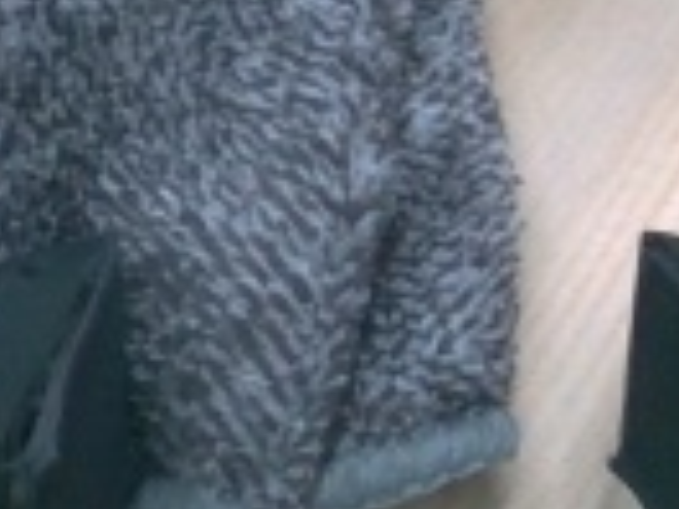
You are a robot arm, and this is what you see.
Prompt: Which one is less deep in the scene, the spot at pixel (583, 377) or the spot at pixel (249, 336)?
Response: the spot at pixel (249, 336)

Prompt: which one is more distant the spot at pixel (599, 249) or the spot at pixel (640, 398)
Response: the spot at pixel (599, 249)

Prompt: I need the actual distance from the spot at pixel (105, 408) to the spot at pixel (640, 398), not the on-screen one.
Response: 1.8 inches

Prompt: distance from camera to the spot at pixel (311, 506)?
Response: 3.6 inches

